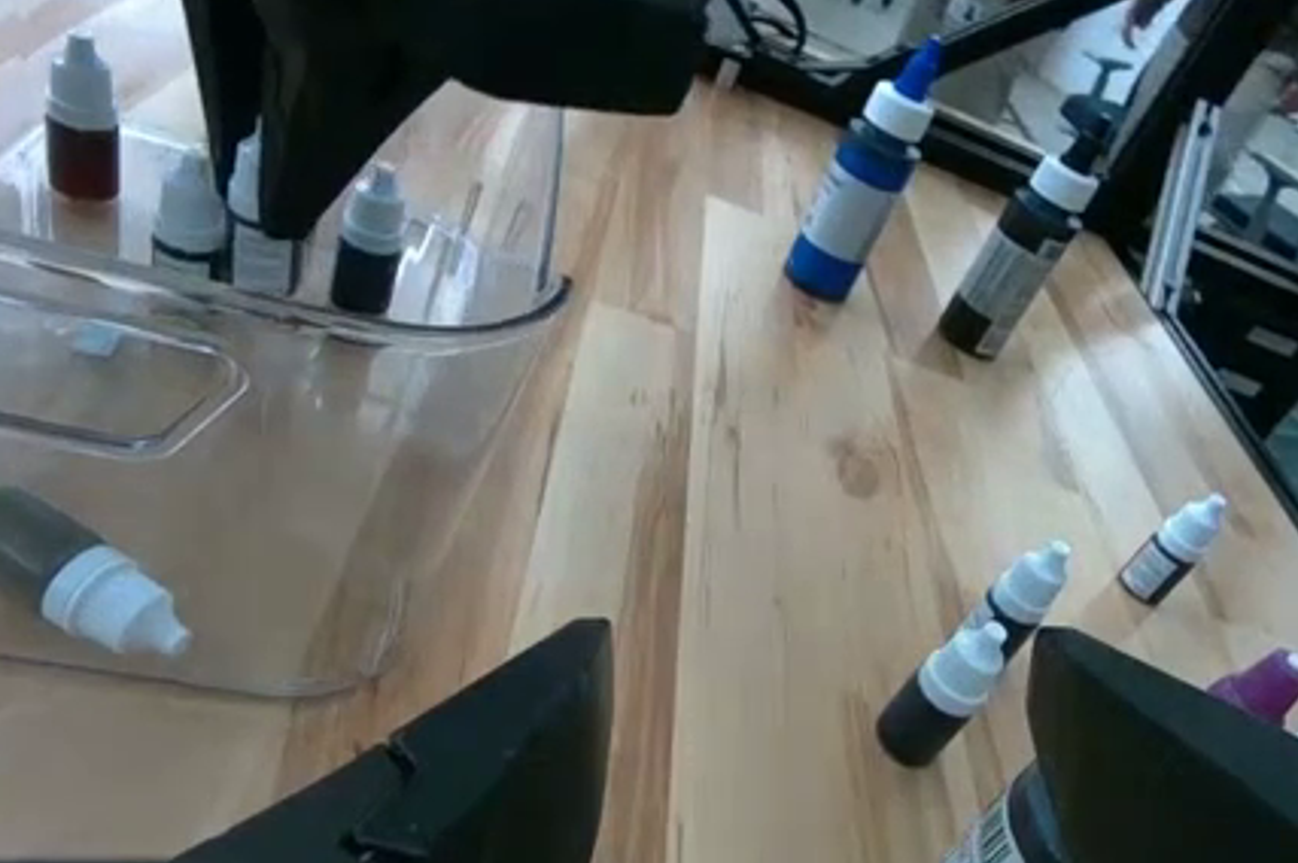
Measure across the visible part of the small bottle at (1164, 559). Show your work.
Physical span ≈ 4.9 cm
Endpoints: (1131, 593), (1223, 500)
Span in pixels = √((1223 − 1131)² + (593 − 500)²) = 131 px
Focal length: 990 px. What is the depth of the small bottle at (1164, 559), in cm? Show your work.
Depth = focal length × physical span ÷ span in pixels = 990 × 4.9 ÷ 131 = 37.0 cm
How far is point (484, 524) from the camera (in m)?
0.273
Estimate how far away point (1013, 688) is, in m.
0.309
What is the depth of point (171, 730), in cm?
19.7
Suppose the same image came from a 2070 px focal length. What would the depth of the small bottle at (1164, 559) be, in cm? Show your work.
Depth = focal length × physical span ÷ span in pixels = 2070 × 4.9 ÷ 131 = 77.4 cm
